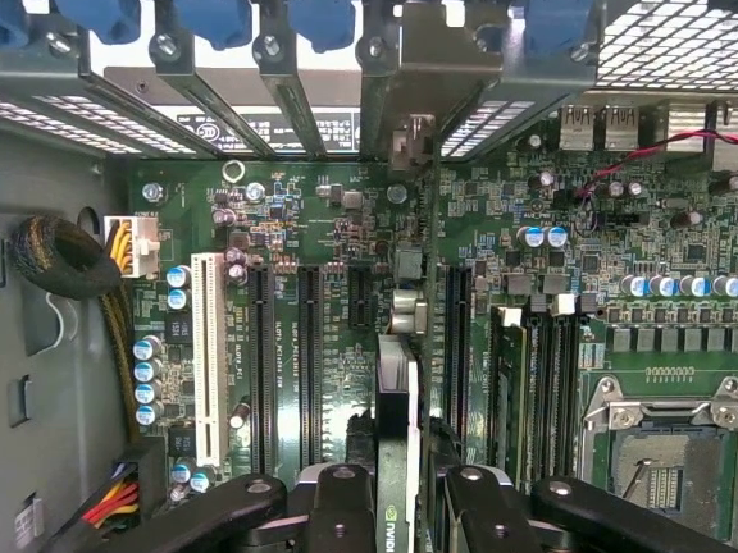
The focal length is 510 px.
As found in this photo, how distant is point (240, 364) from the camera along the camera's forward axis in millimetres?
212

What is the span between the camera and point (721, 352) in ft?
0.712

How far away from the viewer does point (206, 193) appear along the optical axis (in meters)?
0.207

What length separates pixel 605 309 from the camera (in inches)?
8.47

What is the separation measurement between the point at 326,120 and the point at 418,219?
0.077m

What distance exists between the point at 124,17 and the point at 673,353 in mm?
231

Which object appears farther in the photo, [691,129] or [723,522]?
[723,522]

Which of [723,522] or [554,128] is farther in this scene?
[723,522]

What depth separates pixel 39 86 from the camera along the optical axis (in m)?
0.105

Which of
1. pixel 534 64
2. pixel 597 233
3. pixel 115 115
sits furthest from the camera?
pixel 597 233

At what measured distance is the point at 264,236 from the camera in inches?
8.24

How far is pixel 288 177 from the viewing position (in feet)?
0.683

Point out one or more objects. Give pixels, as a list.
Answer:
- gpu [397,414]

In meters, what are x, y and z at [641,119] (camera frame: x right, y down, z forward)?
(0.106, -0.061, 0.193)

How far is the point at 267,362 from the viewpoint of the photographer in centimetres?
21.1

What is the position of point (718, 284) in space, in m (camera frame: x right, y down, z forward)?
(0.150, 0.004, 0.212)

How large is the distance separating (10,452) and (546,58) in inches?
7.05

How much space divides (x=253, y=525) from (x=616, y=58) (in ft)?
0.497
